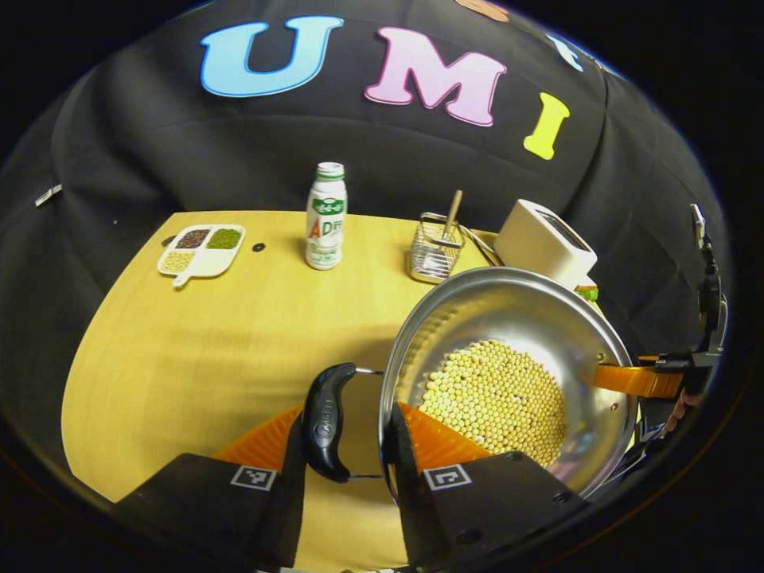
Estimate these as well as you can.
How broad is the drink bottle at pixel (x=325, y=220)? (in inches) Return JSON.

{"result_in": 2.4}

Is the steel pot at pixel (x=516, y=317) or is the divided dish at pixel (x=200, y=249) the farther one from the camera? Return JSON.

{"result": "divided dish"}

